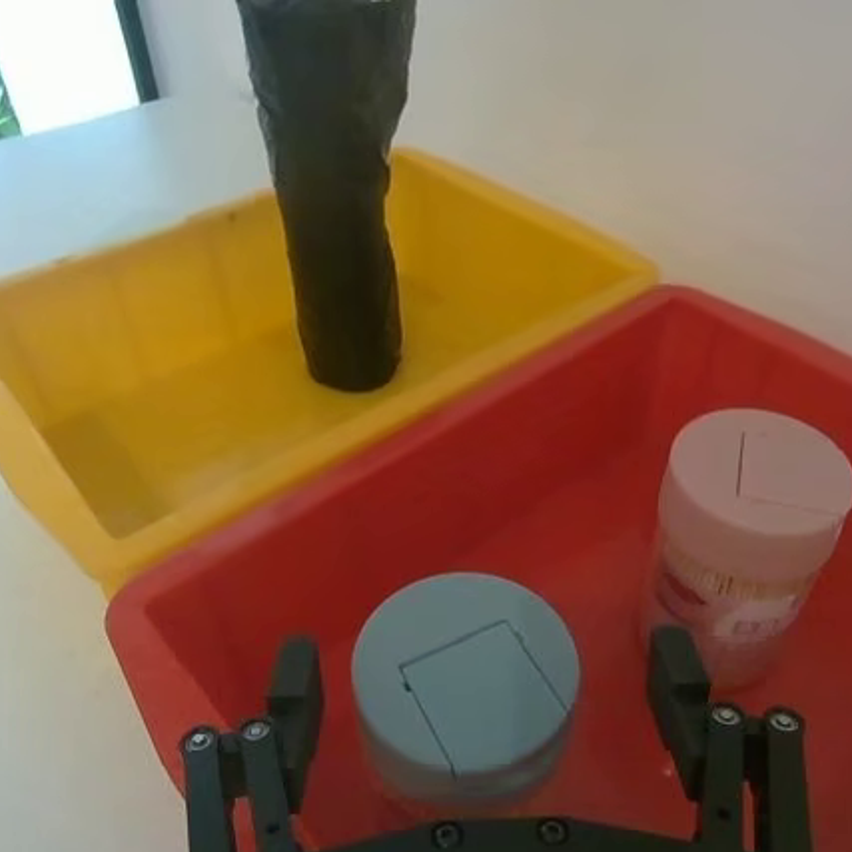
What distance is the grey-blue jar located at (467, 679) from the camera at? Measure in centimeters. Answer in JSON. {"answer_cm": 16.9}
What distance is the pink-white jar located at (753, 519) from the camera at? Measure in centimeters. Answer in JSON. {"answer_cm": 20.4}
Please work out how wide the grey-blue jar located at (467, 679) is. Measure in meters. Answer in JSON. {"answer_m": 0.048}
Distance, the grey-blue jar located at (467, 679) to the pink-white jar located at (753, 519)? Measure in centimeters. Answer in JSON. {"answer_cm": 8.9}
